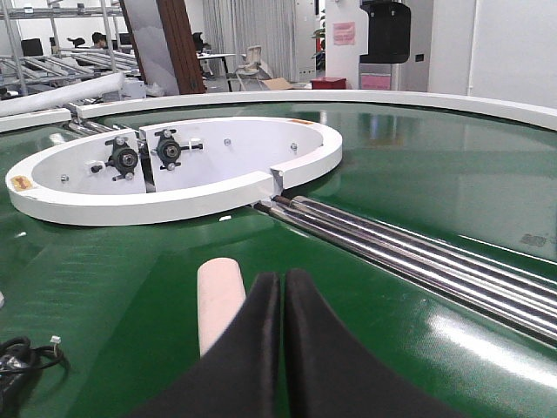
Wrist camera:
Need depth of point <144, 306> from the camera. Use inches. 17.1 in
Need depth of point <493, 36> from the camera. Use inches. 128.1 in
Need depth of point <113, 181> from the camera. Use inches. 40.6 in
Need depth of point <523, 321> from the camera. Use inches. 15.1 in
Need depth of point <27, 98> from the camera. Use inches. 71.1 in
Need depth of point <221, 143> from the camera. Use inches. 45.5 in
